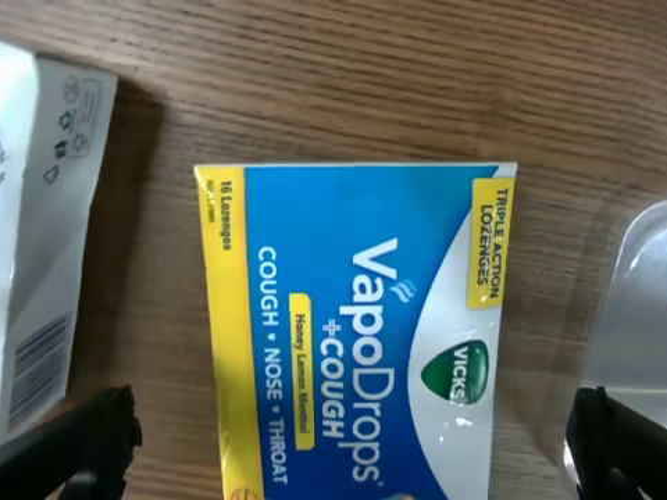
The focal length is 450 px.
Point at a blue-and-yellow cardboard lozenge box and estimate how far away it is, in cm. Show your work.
Location: (356, 249)
Endpoints: (211, 333), (497, 331)
Apparent size = √((497 − 211)² + (333 − 331)²) = 286 px
True size ≈ 7.6 cm
Depth = focal length × true size / apparent size = 450 × 7.6 / 286 = 12.0 cm
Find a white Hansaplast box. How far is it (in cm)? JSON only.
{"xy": [10, 109], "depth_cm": 9.5}
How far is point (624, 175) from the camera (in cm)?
14.4
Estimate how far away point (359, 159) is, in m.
0.14
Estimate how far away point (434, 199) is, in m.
0.11
